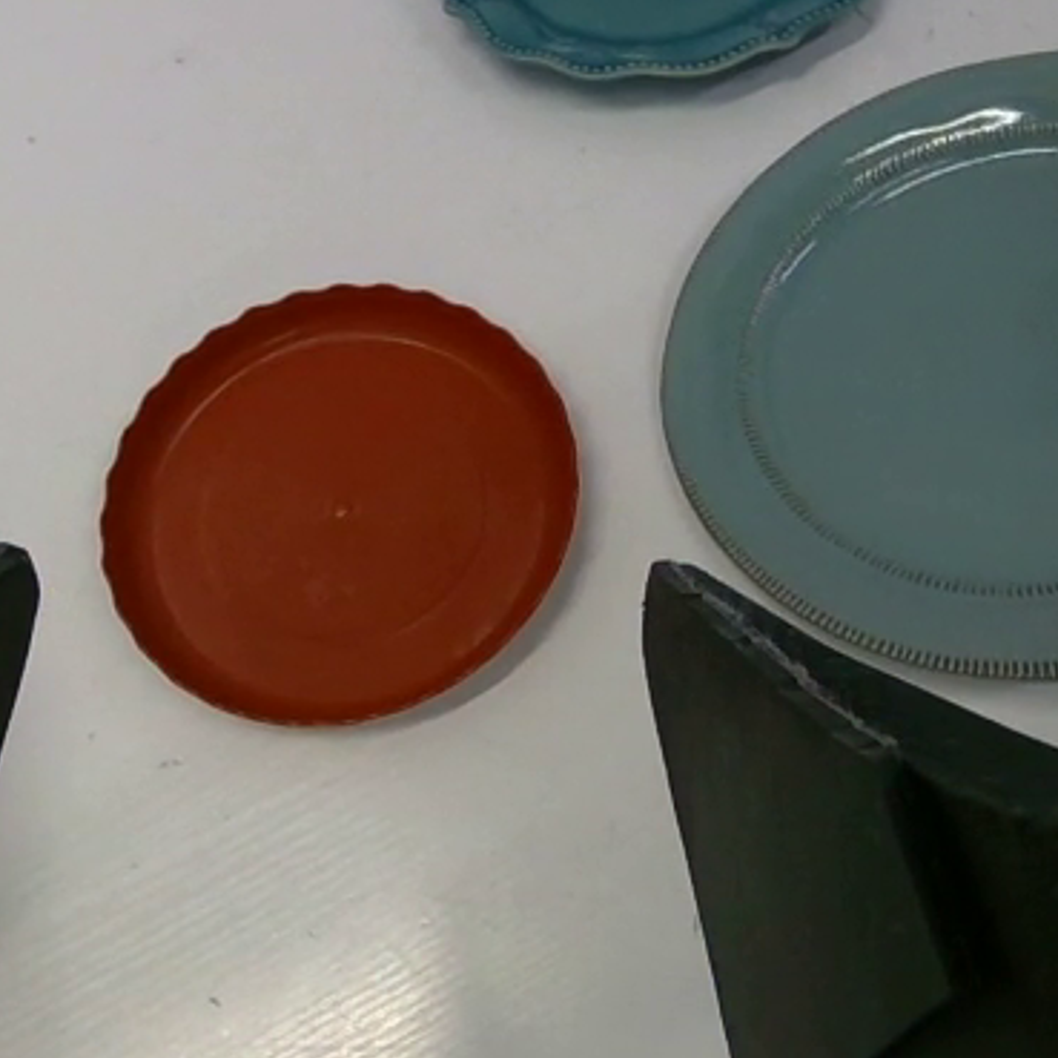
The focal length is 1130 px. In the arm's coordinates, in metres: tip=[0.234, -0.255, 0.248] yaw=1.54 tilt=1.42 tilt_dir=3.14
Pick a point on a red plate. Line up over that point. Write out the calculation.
Red plate: pixel (348, 480)
Spot straight below the gripper: (470, 886)
Error right in the image ≈ -0.040 m
Error up in the image ≈ 0.143 m
Image right, in the arm's axes = (cos(yaw), sin(yaw)) = (cos(1.54), sin(1.54)) = (0.031, 1.000)
Image up, in the arm's axes = (-sin(yaw), cos(yaw)) = (-1.000, 0.031)
Move = error right × image right + error up × image up = -0.040 × (0.031, 1.000) + 0.143 × (-1.000, 0.031) = (-0.144, -0.036) m
New position = tip + move = (0.234, -0.255) + (-0.144, -0.036) = (0.090, -0.291) m
Length of the move = √((-0.144)² + (-0.036)²) = 0.148 m
Lined up already (within 0.02 m)? 0.148 ≥ 0.02, so no
